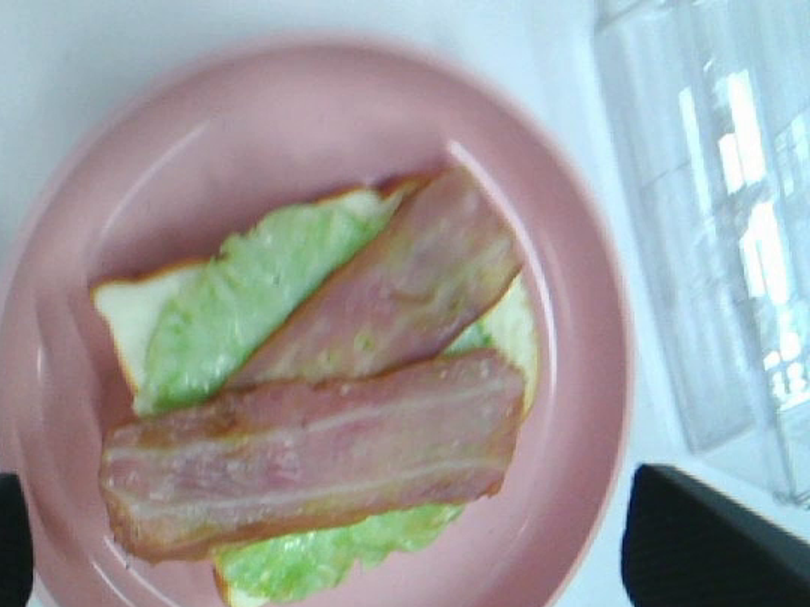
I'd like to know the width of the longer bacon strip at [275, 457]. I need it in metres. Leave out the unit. 0.046
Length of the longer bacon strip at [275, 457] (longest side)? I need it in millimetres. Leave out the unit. 132
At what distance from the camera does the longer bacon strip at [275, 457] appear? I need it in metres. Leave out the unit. 0.219
